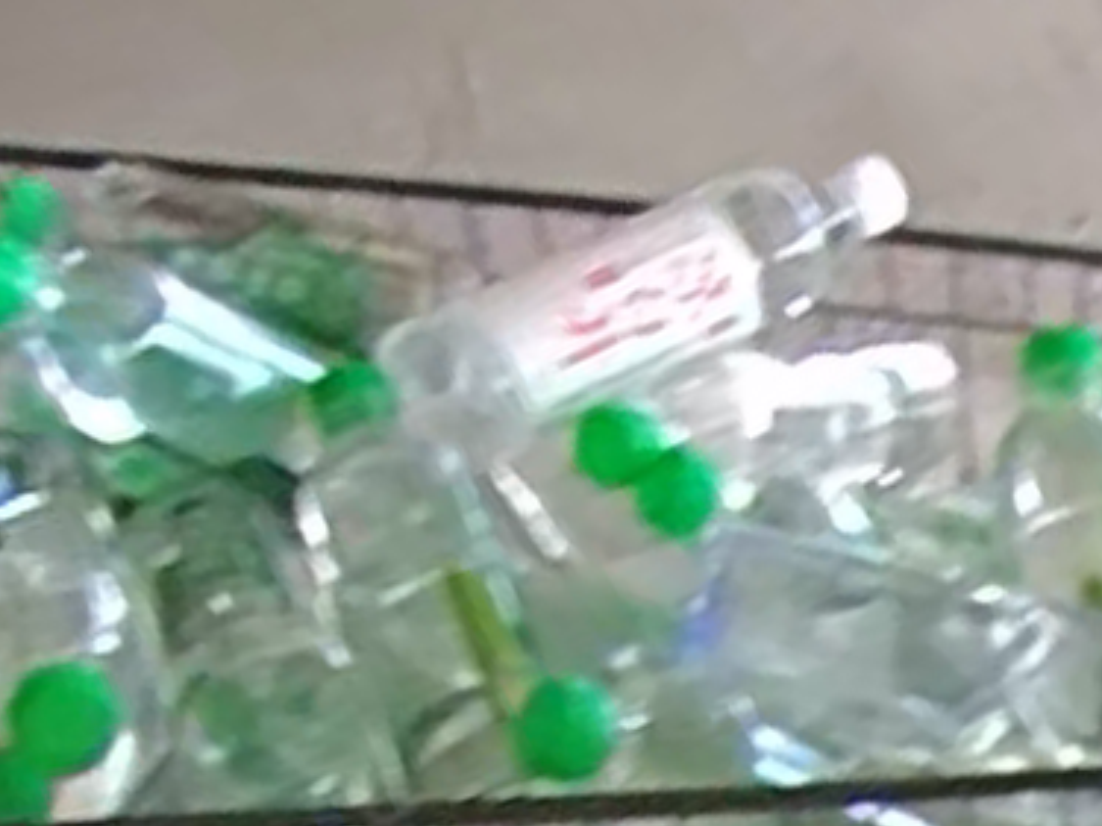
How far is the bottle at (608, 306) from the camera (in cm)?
86.3
